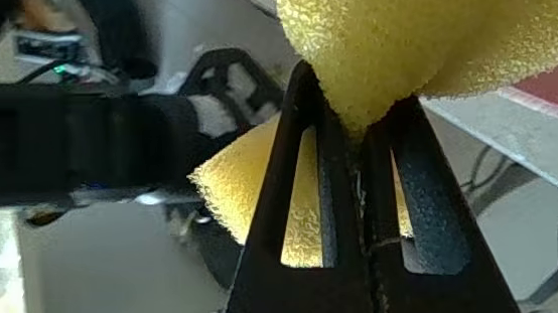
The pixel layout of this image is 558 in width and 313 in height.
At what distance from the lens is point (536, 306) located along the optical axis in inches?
43.91

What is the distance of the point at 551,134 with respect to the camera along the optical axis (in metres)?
0.320

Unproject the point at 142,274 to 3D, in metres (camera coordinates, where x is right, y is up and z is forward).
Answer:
(-0.387, -0.326, 1.873)

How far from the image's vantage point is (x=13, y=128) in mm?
398

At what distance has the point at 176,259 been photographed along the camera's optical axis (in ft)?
6.416

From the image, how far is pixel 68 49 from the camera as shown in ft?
7.815

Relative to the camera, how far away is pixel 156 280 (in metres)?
1.887

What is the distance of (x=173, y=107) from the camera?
48.3 cm

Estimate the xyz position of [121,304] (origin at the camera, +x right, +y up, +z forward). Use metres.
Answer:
(-0.429, -0.395, 1.805)

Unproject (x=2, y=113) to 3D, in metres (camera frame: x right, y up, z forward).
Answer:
(-0.169, 0.028, 0.395)

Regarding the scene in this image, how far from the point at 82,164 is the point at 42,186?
2.7 centimetres

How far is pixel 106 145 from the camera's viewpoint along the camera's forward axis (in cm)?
42.8

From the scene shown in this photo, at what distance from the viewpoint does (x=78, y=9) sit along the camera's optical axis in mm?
2280

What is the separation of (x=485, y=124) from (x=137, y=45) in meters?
2.164
